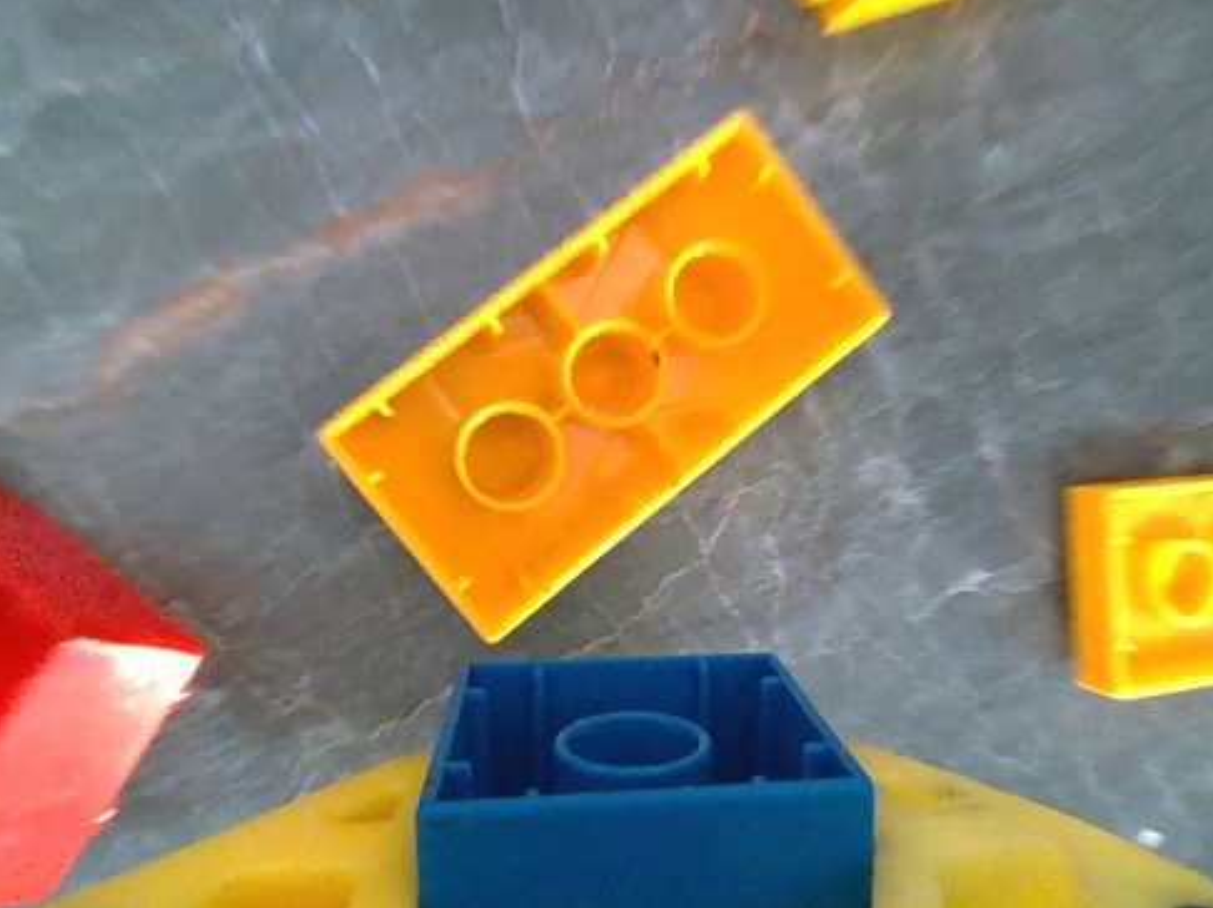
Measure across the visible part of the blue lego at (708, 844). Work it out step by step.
Real span ~ 3.2 cm
Opposite edges: (418, 844), (874, 844)
Apparent span = 874 - 418 = 456 px
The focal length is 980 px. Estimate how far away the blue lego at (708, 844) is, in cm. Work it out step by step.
Distance from the camera = focal length * real span / apparent span = 980 * 3.2 / 456 = 6.9 cm
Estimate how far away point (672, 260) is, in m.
0.12
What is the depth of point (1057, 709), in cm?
15.9
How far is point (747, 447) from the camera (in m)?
0.15
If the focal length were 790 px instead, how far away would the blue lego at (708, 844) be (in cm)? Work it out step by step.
Distance from the camera = focal length * real span / apparent span = 790 * 3.2 / 456 = 5.5 cm
